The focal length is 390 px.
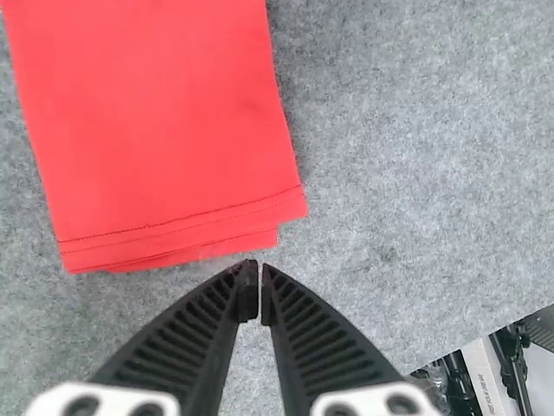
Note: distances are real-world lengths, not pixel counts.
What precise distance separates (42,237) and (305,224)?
173 mm

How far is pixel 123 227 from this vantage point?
9.25 inches

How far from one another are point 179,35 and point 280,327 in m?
0.19

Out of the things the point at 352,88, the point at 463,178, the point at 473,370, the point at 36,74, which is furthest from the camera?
the point at 473,370

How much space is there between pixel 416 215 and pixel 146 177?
19.9cm

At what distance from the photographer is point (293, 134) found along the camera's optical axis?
27.4 centimetres

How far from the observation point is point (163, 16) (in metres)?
0.22

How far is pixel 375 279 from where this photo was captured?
30.4cm

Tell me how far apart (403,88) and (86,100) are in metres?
0.21

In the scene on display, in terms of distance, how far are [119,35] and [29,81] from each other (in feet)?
0.19

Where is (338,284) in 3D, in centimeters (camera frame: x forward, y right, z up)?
(29.8, 4.1, -5.8)

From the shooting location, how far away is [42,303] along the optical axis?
25.6 centimetres

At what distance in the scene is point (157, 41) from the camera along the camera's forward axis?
0.731 ft

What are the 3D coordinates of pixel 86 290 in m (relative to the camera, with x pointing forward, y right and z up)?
(0.260, -0.132, -0.055)

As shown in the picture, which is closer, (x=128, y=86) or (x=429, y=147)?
(x=128, y=86)

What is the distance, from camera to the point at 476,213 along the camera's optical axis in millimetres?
312

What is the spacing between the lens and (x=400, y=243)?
0.30 m

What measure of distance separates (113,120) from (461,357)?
1.26m

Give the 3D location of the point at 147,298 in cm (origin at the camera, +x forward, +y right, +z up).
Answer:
(26.9, -9.5, -6.2)

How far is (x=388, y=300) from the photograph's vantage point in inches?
12.14

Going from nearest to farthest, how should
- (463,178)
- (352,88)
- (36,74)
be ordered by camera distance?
(36,74) → (352,88) → (463,178)
